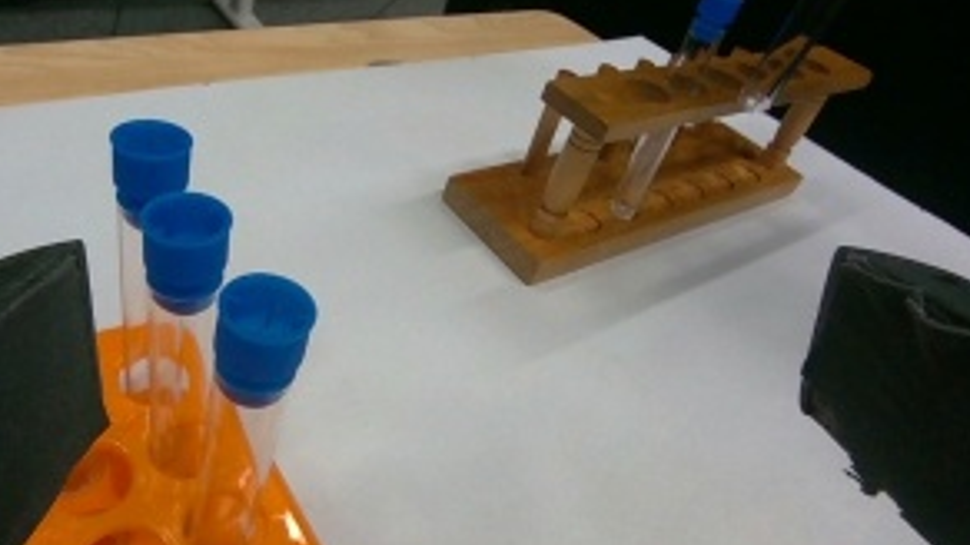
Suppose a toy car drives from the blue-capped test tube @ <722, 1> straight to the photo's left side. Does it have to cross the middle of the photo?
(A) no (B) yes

(B)

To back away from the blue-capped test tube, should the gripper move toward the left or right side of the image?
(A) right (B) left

(B)

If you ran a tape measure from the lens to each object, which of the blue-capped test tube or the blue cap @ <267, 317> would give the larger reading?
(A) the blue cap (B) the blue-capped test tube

(B)

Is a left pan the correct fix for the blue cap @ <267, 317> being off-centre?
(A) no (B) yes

(B)

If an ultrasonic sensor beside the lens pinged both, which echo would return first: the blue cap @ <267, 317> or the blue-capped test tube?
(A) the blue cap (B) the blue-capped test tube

(A)

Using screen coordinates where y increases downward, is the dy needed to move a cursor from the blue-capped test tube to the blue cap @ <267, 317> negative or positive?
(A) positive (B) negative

(A)

